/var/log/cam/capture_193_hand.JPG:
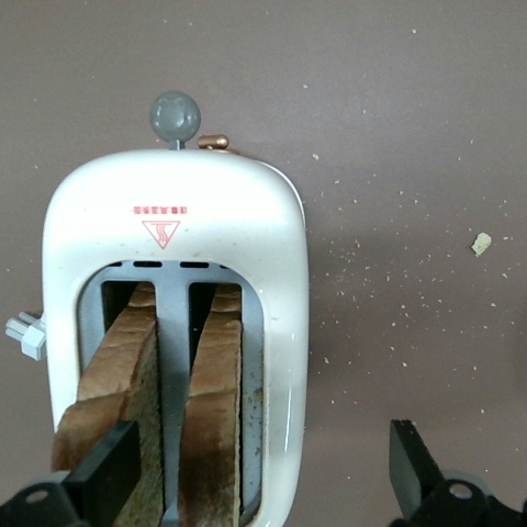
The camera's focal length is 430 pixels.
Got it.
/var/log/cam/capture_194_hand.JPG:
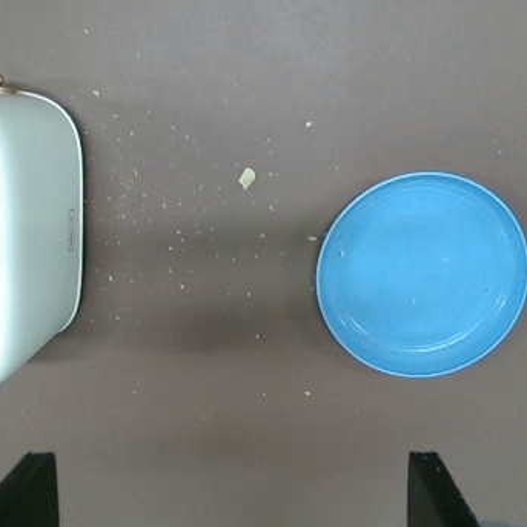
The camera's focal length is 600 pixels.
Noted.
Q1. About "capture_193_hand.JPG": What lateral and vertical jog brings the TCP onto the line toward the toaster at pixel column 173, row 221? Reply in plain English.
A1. Shift it 4.3 centimetres to the left and 8.1 centimetres up.

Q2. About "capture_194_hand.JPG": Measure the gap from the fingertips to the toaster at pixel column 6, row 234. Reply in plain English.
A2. I'd put it at 31.3 centimetres.

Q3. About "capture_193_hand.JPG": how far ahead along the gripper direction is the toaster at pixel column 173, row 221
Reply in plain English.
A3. Approx. 3.5 centimetres.

